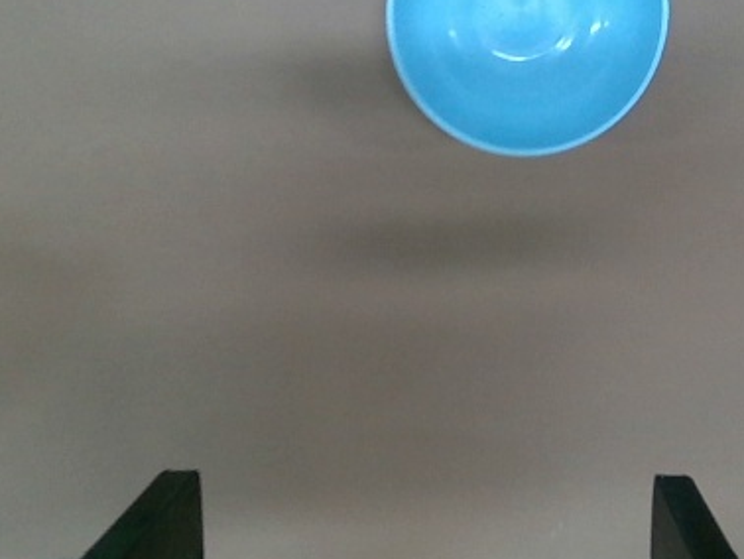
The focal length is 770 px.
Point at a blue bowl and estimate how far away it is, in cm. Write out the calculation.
Position in the image: (524, 10)
Edges: (386, 12), (670, 12)
Span in pixels = 670 - 386 = 284 px
Actual span ≈ 13.6 cm
Distance = focal length × actual span / span in pixels = 770 × 13.6 / 284 = 36.9 cm
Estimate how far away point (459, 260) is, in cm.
46.2
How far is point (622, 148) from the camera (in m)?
0.44
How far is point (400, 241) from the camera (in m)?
0.46
